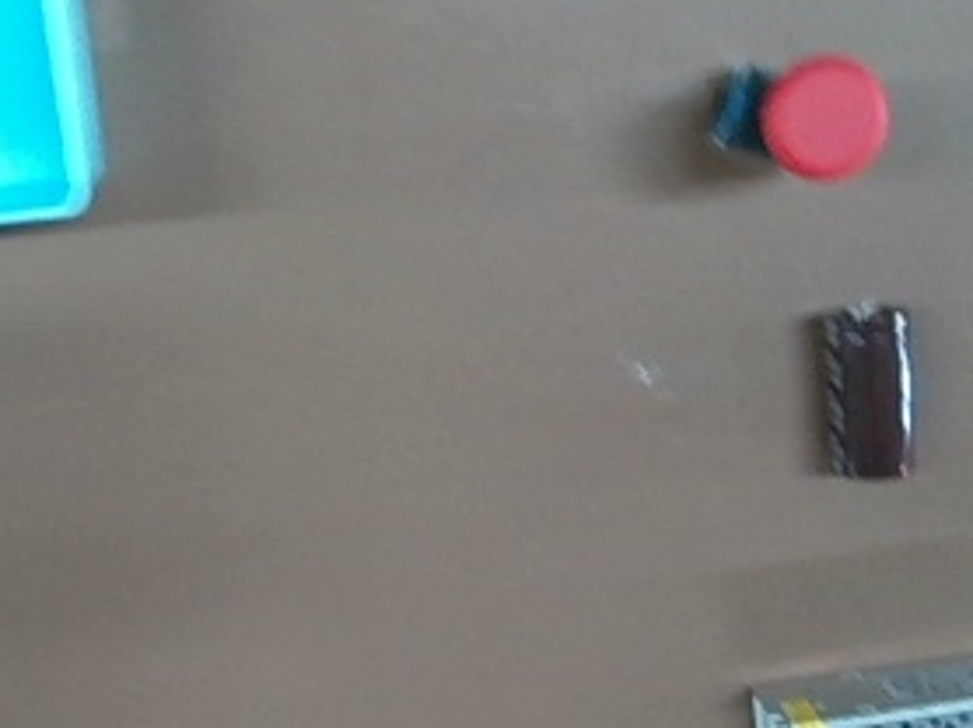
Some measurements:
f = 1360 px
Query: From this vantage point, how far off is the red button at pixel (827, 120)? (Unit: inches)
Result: approximately 16.7 inches
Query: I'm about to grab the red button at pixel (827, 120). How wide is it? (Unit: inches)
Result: approximately 1.5 inches
